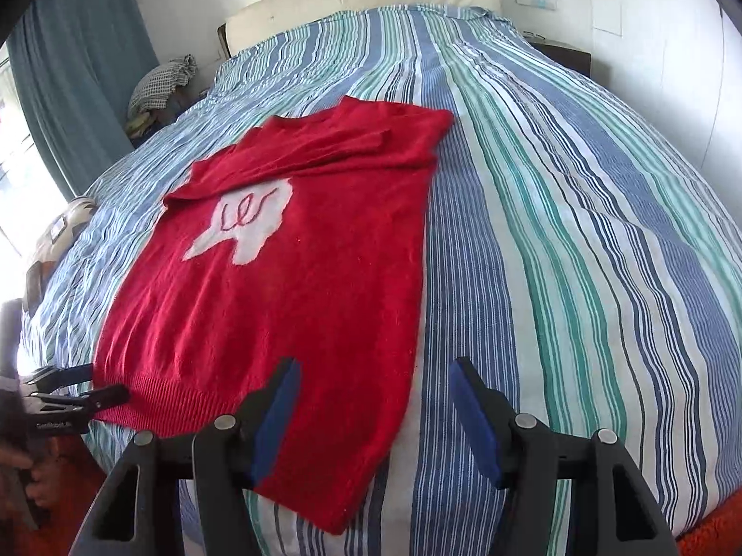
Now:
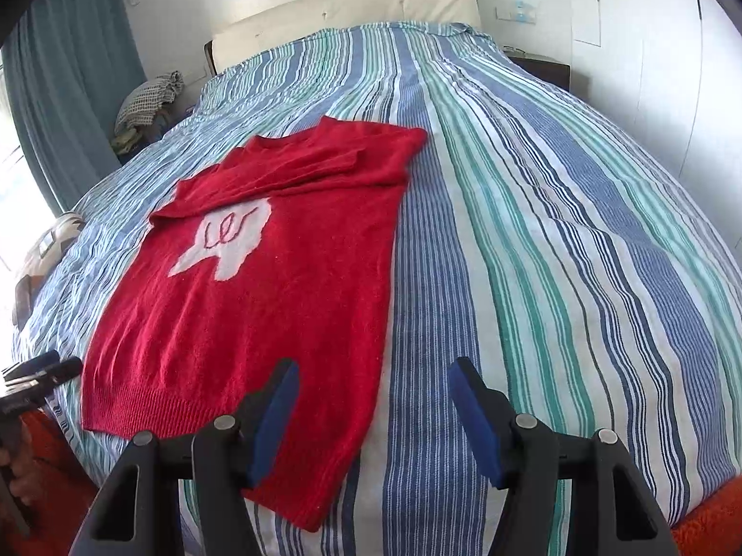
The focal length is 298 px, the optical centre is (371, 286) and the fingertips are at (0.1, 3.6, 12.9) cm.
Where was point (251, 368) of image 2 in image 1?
[272, 360]
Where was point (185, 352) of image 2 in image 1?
[200, 340]
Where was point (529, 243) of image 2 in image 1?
[563, 233]
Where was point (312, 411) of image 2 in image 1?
[335, 408]
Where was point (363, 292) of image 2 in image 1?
[393, 279]
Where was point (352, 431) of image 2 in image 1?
[380, 429]
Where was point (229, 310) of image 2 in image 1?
[248, 297]
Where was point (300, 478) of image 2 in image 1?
[325, 478]
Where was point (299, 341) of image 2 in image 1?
[322, 332]
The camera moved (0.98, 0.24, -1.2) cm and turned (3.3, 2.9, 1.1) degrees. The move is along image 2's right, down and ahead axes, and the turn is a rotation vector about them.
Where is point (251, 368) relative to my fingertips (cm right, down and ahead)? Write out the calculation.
Match in image 1: (272, 360)
Lens distortion: too large to triangulate
Estimated depth ≈ 16.7 cm
Right of the camera ≈ -7.3 cm
Down from the camera ≈ 5.1 cm
Offset = (right, down, depth) - fingertips = (-7.3, 5.1, 16.7) - (0.1, 3.6, 12.9) = (-7.4, 1.5, 3.8) cm
Between the fingers? no
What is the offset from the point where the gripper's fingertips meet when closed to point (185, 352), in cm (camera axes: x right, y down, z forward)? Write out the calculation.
Match in image 1: (200, 340)
Lens distortion: too large to triangulate
Estimated depth ≈ 18.3 cm
Right of the camera ≈ -13.6 cm
Down from the camera ≈ 4.8 cm
Offset = (right, down, depth) - fingertips = (-13.6, 4.8, 18.3) - (0.1, 3.6, 12.9) = (-13.7, 1.2, 5.4) cm
Between the fingers? no
